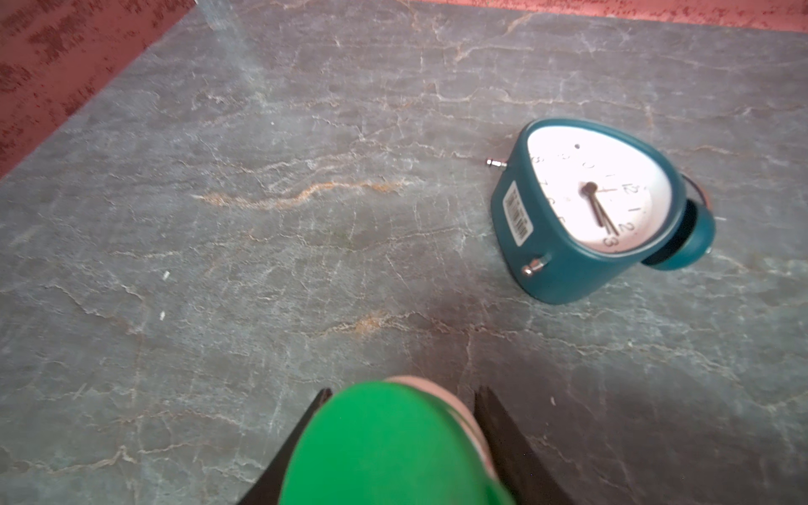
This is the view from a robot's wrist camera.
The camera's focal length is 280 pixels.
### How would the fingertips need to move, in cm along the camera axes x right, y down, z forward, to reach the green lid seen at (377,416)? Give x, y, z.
(-0.3, -1.8, -3.6)

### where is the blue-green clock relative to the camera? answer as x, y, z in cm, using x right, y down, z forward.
(9.9, -1.7, 14.4)

